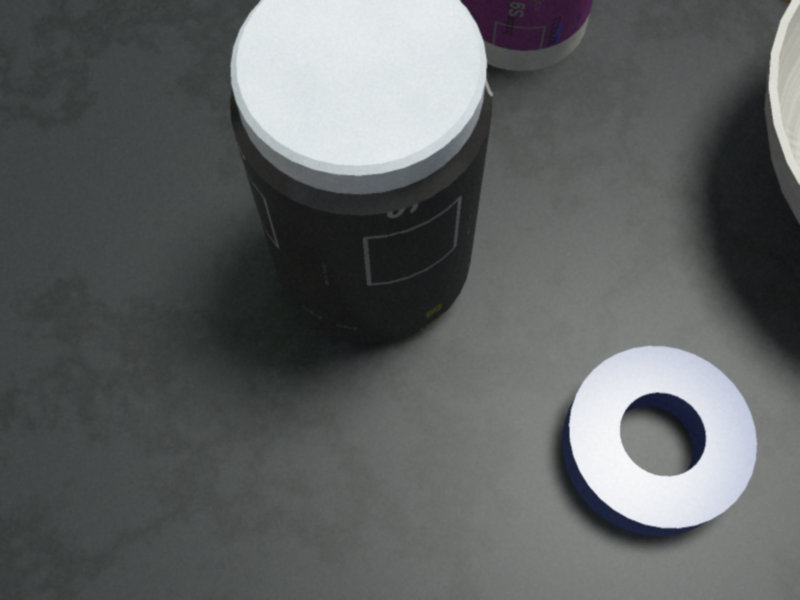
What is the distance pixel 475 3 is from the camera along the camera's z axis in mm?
420

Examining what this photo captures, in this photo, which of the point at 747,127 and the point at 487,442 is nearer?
the point at 487,442

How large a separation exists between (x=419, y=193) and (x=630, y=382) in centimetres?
13.1

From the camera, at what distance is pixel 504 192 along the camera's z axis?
42.5 cm

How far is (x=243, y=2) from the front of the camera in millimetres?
464

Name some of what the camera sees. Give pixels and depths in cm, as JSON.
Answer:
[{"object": "jar", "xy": [364, 155], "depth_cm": 27.5}]

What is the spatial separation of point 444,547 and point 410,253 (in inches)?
4.65

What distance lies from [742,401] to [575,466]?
0.068 metres

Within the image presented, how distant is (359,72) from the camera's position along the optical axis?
285 millimetres

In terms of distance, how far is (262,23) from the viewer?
11.50 inches

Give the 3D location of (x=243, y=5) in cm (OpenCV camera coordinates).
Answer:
(-7.3, -13.8, 46.3)

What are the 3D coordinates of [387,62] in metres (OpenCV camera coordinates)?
(-0.004, -0.069, 0.287)

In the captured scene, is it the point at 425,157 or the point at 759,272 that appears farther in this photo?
the point at 759,272

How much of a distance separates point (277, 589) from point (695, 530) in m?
0.157

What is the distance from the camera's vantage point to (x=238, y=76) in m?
0.285

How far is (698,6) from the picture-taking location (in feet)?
1.513

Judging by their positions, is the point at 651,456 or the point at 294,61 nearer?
the point at 294,61

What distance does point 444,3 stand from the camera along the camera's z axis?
11.59 inches
